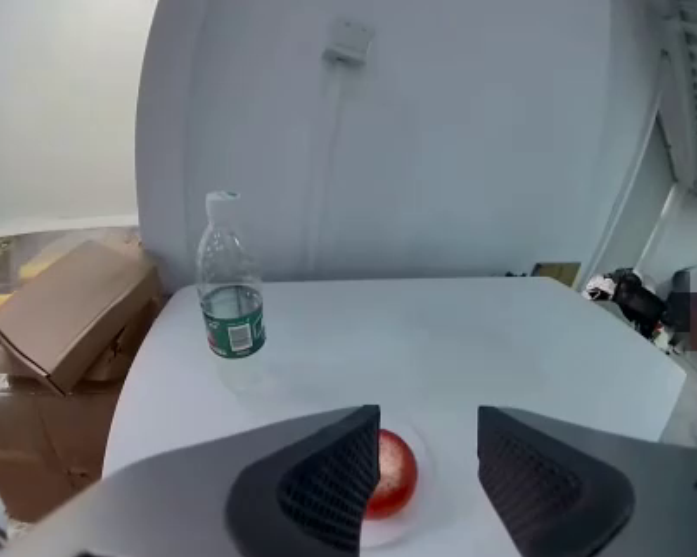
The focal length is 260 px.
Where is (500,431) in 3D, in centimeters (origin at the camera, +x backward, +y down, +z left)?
(-6.5, 4.9, -4.5)

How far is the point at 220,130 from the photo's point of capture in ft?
1.48

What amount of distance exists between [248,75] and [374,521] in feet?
2.17

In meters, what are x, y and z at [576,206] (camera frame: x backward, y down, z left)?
(-0.955, -0.388, -1.115)

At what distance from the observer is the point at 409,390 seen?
33.8 cm

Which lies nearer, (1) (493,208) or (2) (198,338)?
(2) (198,338)

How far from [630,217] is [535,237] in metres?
2.45

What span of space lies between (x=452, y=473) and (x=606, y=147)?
5.278 ft

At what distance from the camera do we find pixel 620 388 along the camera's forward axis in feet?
0.99

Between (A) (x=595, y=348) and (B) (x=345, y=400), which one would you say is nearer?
(B) (x=345, y=400)

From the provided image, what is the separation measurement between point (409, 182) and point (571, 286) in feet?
5.19

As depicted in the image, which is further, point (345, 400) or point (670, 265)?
point (670, 265)

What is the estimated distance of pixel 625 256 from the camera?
2279 mm

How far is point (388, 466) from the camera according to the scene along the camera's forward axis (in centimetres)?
18.6

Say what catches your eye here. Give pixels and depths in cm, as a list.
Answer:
- green label [232,327]: 26.5 cm
- apple [393,474]: 18.1 cm

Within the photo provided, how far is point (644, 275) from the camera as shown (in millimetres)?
2935

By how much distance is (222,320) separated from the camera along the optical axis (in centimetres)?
26.1

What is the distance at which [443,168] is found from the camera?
0.64m
